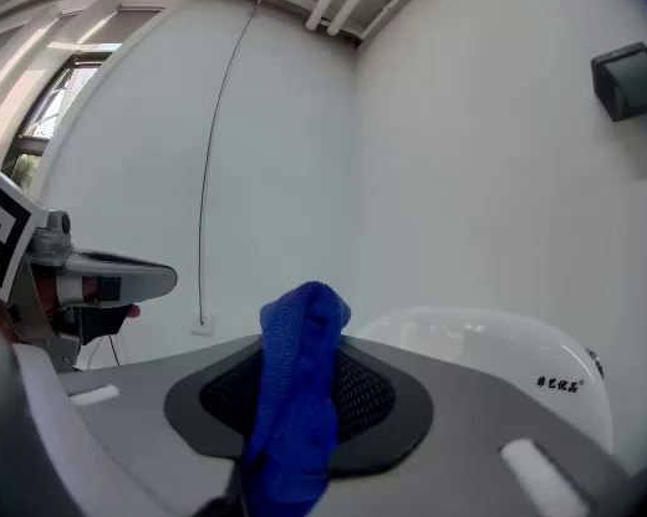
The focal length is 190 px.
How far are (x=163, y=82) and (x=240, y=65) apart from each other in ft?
1.45

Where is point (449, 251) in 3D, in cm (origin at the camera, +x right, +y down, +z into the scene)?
(43.4, -1.5, 59.5)

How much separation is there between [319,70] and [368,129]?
0.61 m

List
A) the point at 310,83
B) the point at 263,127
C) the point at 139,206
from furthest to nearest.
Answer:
the point at 310,83
the point at 263,127
the point at 139,206

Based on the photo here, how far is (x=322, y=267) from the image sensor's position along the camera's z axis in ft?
2.89

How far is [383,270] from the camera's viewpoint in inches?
32.49

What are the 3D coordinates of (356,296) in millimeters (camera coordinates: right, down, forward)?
(165, 191, 944)

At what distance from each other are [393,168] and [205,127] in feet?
2.92

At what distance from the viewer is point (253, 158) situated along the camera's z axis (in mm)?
726

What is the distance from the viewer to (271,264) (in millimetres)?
767

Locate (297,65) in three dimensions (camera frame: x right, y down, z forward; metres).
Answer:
(-0.131, -1.250, 0.845)

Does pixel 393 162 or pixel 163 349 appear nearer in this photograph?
pixel 163 349

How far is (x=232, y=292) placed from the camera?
27.01 inches

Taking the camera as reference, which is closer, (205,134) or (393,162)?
(205,134)

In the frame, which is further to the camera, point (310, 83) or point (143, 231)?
point (310, 83)

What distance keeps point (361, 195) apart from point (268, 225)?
0.53 metres

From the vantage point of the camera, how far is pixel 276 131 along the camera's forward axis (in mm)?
780

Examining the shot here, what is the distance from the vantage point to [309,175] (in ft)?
2.83

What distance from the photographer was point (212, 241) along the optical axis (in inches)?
25.60

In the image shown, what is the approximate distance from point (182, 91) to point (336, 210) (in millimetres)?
997

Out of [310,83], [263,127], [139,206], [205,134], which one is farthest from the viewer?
[310,83]

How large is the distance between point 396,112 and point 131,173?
1.27m

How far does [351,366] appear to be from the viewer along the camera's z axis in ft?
0.28
